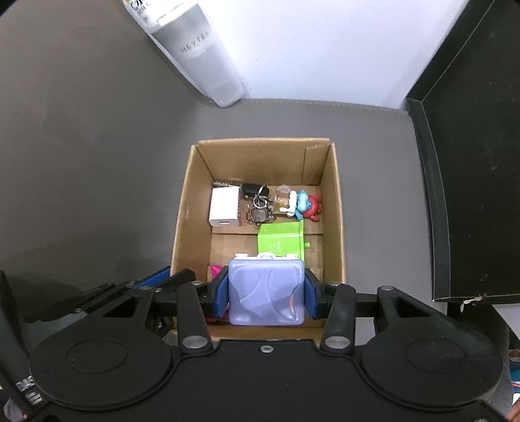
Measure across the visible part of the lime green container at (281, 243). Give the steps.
Actual span ≈ 5.0 cm
Endpoints: (257, 240), (304, 240)
Span in the image = 304 − 257 = 47 px
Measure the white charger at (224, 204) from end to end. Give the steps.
Actual span ≈ 5.1 cm
Endpoints: (223, 226), (226, 186)
Span in the image = √((226 − 223)² + (226 − 186)²) = 40 px
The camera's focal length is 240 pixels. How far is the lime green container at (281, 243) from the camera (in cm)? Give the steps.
Depth = focal length × actual span ÷ span in the image = 240 × 5.0 ÷ 47 = 25.5 cm
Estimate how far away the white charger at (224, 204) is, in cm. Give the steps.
Depth = focal length × actual span ÷ span in the image = 240 × 5.1 ÷ 40 = 30.6 cm
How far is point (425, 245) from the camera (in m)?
0.292
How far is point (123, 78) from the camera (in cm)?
19.6
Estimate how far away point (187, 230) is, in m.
0.246
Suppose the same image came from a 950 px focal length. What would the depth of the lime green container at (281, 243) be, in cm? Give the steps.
Depth = focal length × actual span ÷ span in the image = 950 × 5.0 ÷ 47 = 101.1 cm
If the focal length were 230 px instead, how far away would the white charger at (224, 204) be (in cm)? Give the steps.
Depth = focal length × actual span ÷ span in the image = 230 × 5.1 ÷ 40 = 29.3 cm
